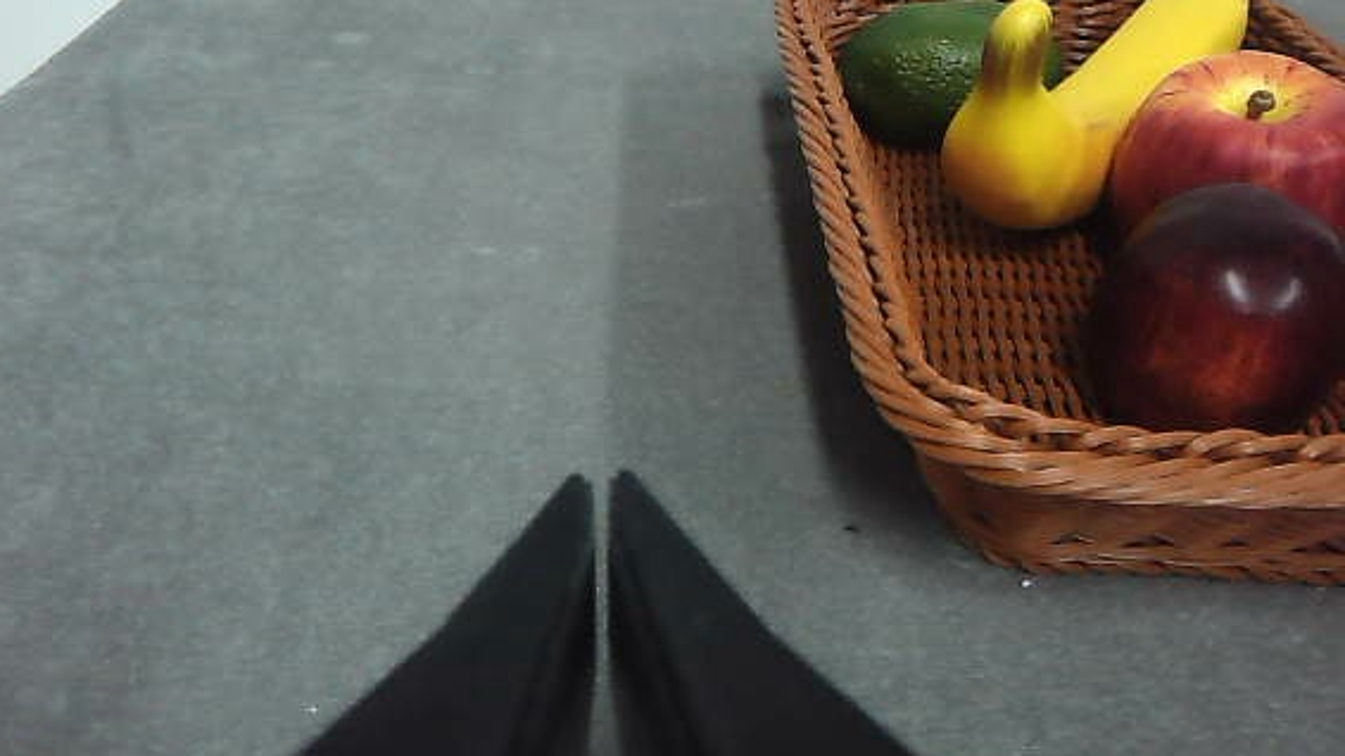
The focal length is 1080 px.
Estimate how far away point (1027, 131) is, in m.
0.317
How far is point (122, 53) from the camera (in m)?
0.514
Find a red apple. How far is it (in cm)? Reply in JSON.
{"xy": [1229, 127], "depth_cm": 30.9}
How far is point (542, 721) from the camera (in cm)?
8.3
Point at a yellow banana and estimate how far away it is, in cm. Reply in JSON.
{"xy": [1061, 108], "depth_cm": 32.8}
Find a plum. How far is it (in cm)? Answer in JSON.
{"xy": [1220, 303], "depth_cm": 25.0}
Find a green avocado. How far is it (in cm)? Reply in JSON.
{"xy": [925, 65], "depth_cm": 40.2}
